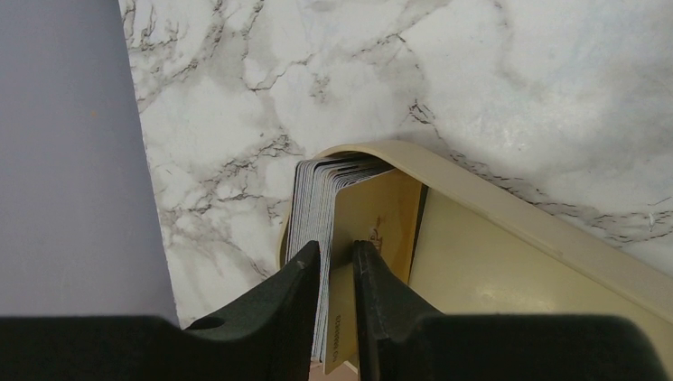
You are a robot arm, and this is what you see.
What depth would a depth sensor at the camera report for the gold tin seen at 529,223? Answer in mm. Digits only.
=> 142
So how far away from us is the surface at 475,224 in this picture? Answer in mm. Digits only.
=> 176
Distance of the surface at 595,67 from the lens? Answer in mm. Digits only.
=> 140
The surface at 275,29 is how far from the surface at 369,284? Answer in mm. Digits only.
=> 181
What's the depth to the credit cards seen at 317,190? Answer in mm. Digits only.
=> 147
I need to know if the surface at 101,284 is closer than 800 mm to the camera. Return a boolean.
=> True
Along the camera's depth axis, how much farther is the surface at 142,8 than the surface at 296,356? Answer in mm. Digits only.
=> 217
